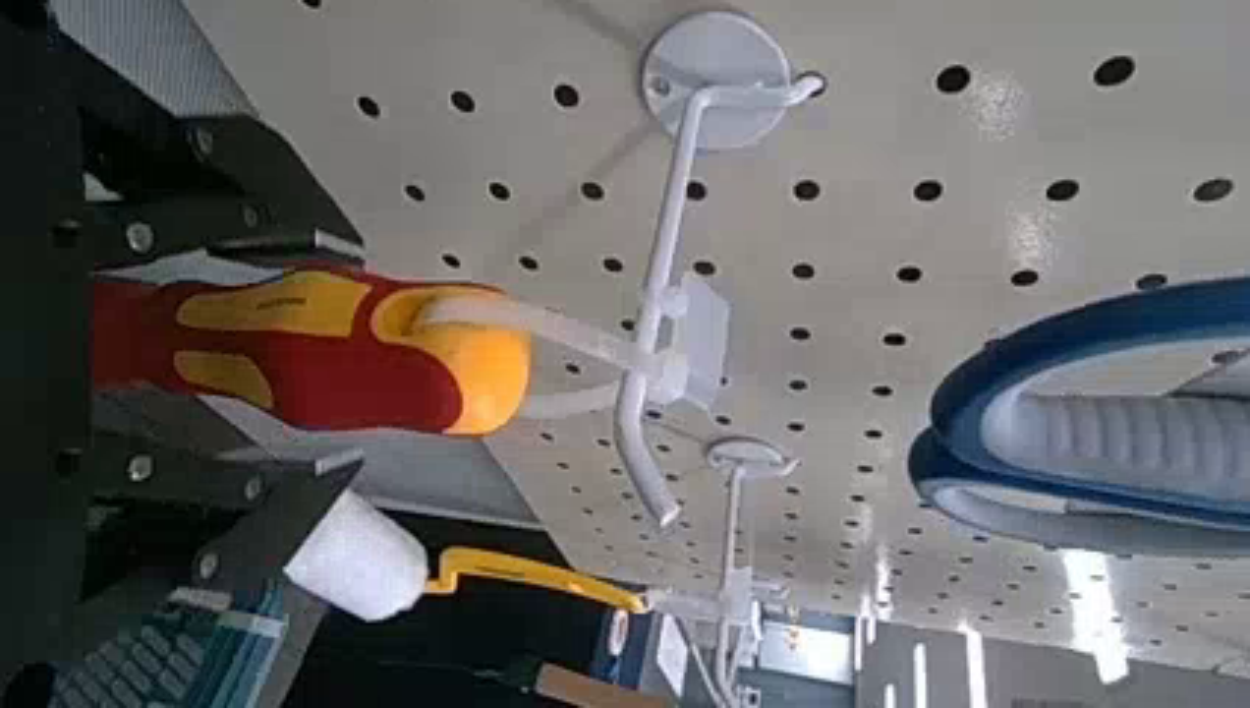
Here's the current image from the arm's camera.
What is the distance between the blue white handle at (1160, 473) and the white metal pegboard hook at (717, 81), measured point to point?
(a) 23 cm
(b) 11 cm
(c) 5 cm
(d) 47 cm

b

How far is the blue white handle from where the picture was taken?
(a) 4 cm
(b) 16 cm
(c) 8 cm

c

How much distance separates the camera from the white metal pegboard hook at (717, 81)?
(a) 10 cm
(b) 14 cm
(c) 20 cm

b

